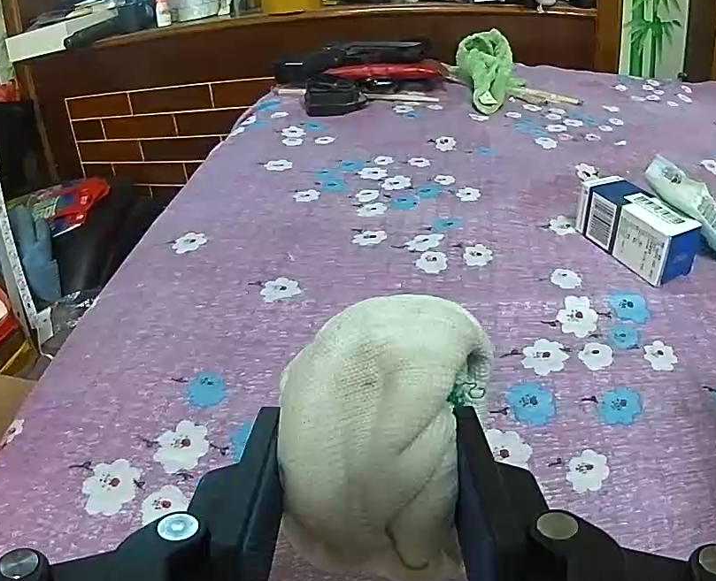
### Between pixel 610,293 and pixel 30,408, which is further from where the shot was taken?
pixel 610,293

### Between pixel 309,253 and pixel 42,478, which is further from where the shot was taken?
pixel 309,253

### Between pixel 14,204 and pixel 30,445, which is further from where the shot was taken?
pixel 14,204

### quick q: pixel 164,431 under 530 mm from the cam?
Yes.

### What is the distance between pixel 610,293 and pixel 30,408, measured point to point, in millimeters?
310

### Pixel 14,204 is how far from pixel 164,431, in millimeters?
1004

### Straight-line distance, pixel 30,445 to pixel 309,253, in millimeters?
197

